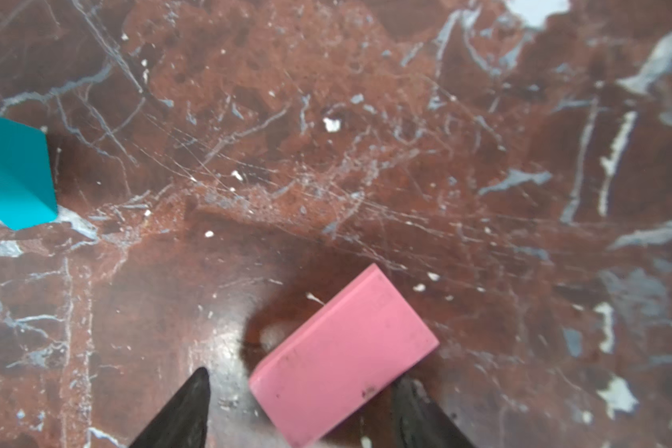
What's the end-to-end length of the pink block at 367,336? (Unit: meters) About 0.059 metres
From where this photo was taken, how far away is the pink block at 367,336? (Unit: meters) About 0.088 metres
